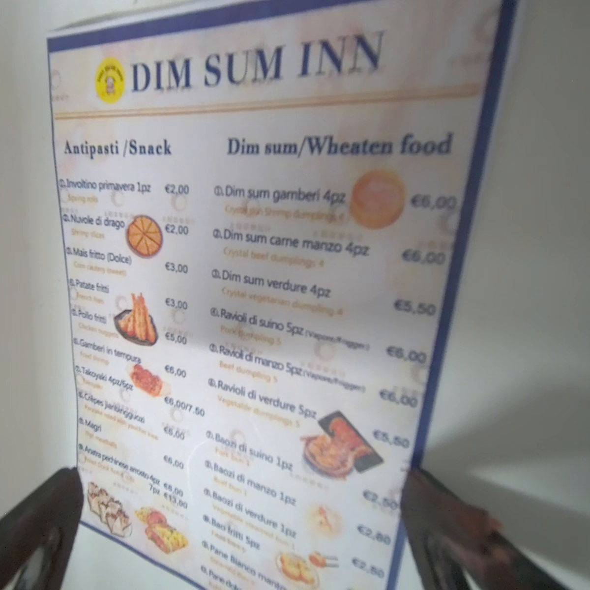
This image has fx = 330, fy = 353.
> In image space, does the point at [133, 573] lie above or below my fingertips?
below
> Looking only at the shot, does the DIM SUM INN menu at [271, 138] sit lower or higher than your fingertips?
higher
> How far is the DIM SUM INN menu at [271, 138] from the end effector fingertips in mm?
91
